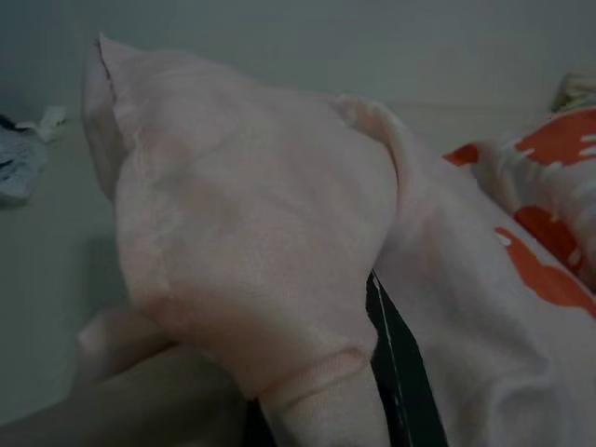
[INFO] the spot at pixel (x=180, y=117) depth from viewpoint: 3.5 inches.
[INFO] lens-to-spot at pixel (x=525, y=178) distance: 9.1 inches.
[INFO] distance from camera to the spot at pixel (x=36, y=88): 30.5 inches.
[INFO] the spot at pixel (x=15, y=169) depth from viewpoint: 26.2 inches.
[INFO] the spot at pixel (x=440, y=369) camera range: 3.5 inches.
